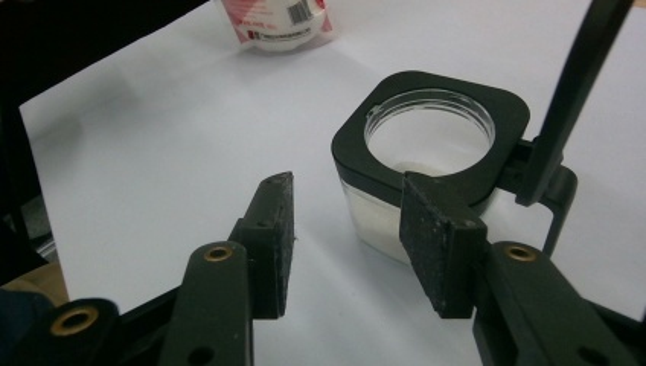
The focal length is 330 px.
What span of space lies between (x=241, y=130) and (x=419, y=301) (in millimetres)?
215

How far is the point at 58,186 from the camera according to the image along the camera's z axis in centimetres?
32.6

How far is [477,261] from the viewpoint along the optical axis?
0.247 feet

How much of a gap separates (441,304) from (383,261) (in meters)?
0.123

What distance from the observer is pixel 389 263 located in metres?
0.199

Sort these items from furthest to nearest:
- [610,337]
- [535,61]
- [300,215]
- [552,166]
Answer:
[535,61]
[300,215]
[552,166]
[610,337]

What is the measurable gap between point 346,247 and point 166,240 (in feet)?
0.460

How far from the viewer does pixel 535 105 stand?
244mm

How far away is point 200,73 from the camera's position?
0.390 meters

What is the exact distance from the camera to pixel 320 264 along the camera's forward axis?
0.685ft

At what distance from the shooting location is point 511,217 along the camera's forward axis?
0.650 ft

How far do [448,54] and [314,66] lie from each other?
0.131 metres

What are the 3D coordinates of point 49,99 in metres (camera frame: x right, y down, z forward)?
(-0.372, -0.115, 0.449)

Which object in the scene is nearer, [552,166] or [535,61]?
[552,166]

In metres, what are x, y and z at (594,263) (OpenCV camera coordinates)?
(0.144, 0.042, 0.173)

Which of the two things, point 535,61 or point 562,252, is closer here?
point 562,252

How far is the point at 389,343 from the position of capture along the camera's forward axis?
172 mm

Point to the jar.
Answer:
(427, 130)
